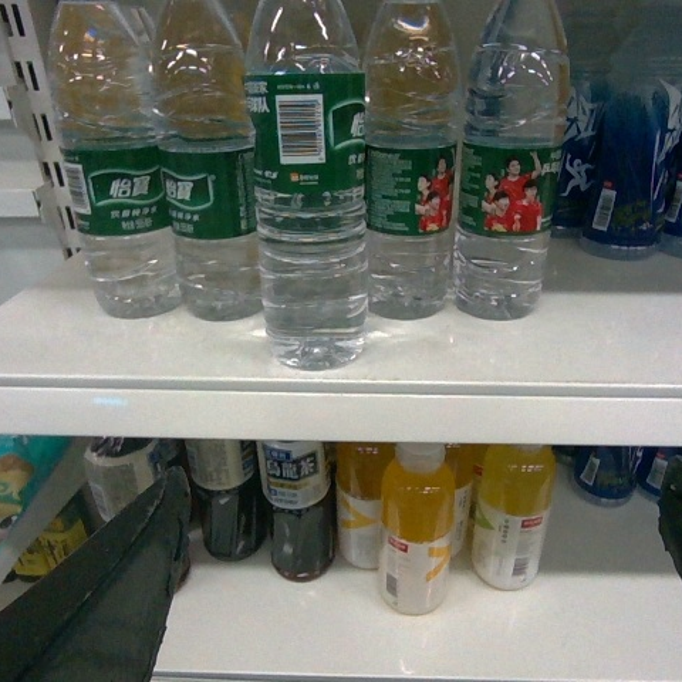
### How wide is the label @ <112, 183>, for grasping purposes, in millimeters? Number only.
56

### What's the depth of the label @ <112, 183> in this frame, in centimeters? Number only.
35.9

